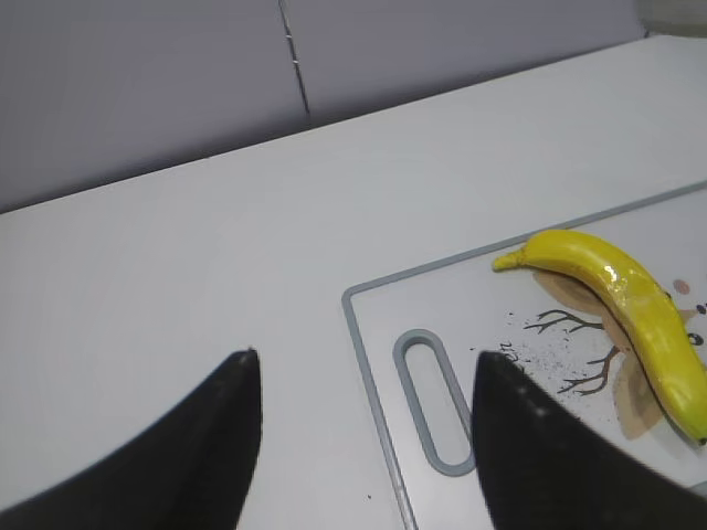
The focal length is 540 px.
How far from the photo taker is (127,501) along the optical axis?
6.6cm

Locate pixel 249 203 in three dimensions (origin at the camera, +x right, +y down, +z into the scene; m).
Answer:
(-0.111, -0.047, 0.559)

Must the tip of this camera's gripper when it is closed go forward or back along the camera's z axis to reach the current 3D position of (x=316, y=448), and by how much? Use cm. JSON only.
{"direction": "forward", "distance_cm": 28.1}

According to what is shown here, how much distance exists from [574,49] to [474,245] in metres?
0.319

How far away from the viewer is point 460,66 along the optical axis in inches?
24.61

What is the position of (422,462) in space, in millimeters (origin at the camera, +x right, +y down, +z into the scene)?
(46, 149, 380)

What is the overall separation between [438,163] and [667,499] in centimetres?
50.3

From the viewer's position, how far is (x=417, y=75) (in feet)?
2.033

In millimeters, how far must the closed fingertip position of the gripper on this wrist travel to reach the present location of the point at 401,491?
286

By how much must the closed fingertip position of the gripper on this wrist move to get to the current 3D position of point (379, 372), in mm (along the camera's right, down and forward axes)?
(16, 64, 303)

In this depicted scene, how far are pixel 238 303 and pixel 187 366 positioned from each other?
68mm

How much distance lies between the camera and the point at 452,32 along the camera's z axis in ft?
1.936

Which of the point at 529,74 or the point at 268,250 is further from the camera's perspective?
the point at 529,74

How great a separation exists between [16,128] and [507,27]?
0.526 meters

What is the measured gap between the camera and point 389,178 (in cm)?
55.2

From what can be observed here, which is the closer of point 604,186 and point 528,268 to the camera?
point 528,268

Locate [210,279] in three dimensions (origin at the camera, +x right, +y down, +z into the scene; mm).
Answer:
(-137, 29, 508)

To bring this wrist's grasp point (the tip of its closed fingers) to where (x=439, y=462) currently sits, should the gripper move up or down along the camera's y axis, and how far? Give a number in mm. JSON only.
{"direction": "down", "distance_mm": 115}

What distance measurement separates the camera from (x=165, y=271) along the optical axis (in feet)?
1.716

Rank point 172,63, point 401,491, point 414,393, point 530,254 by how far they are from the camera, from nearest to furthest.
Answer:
point 401,491 → point 414,393 → point 530,254 → point 172,63

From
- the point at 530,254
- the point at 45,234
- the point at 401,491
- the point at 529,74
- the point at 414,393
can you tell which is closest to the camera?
the point at 401,491

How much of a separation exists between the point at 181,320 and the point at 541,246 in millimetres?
317

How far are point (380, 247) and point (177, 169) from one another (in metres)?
0.262

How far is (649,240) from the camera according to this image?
458 mm

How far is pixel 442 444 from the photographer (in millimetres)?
385

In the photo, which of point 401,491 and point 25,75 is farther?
point 25,75

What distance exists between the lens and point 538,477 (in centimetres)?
8.1
